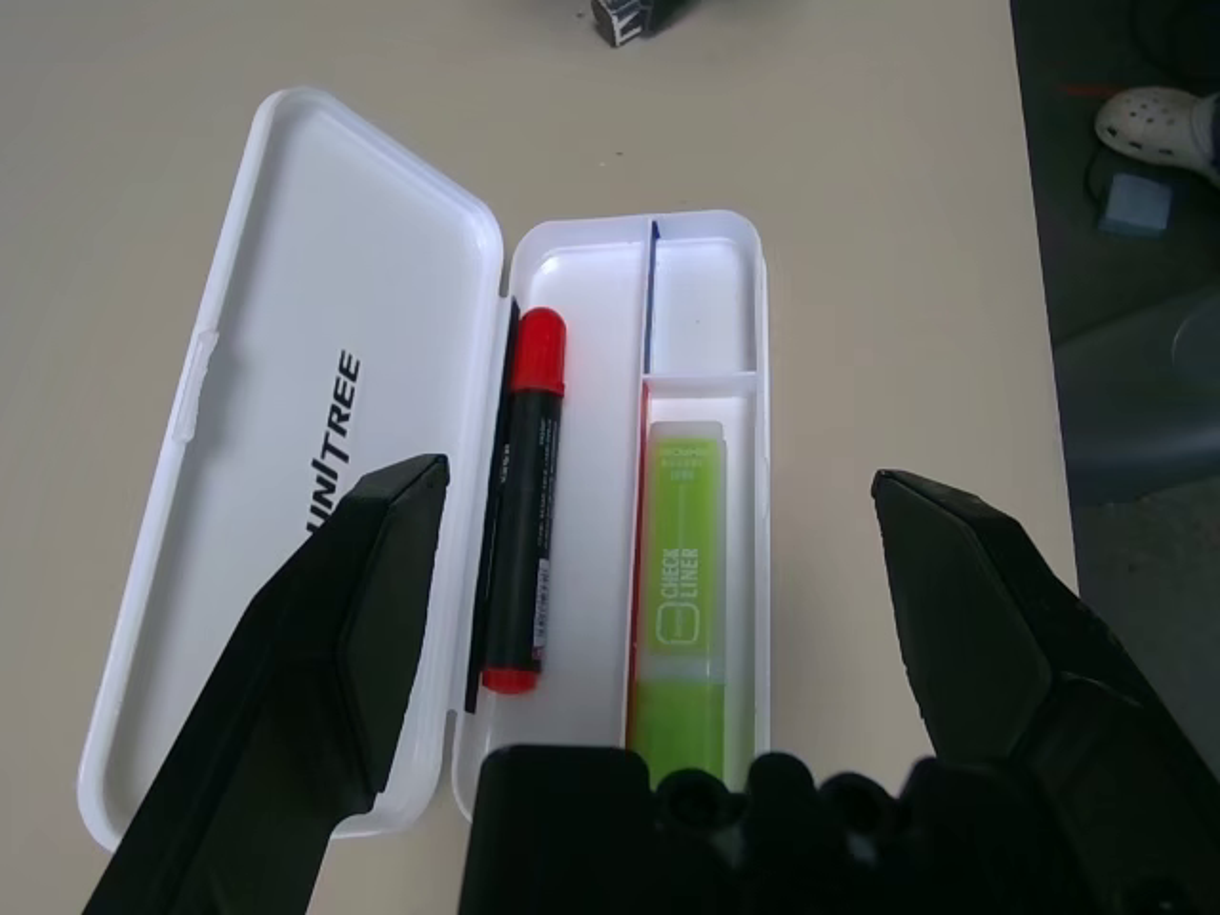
**Estimate the marker's real width, not how big it looks in the image. Report lengths in millimetres. No need to be exact. Digits only.**
16

**Please estimate how far the highlighter lies from the lid. Report lengths in millimetres. No need to be exact. Digits only.**
129

**How far does the marker extend at its longest, in millimetres? No need to be exact. Digits only.**
125

